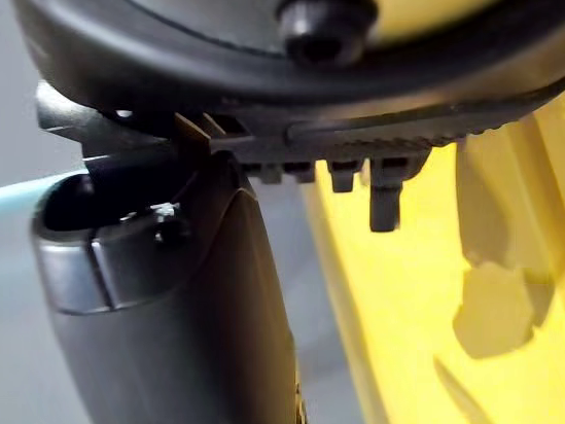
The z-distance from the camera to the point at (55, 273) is 0.052 m.
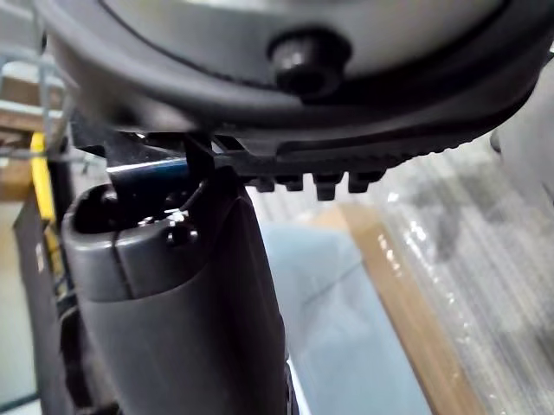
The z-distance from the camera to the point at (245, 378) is 0.068 m.
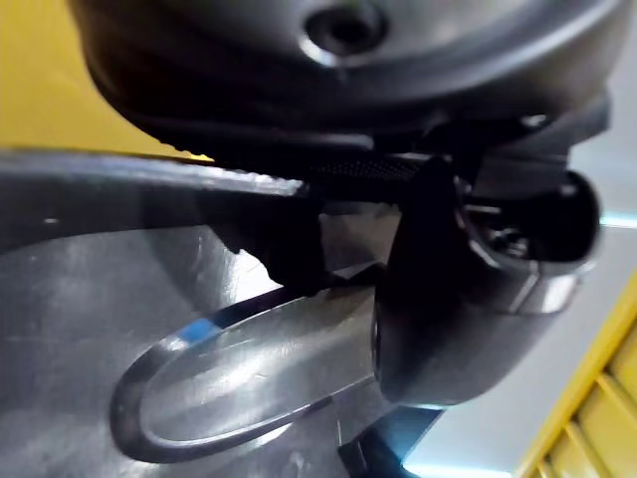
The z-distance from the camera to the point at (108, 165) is 0.056 m.
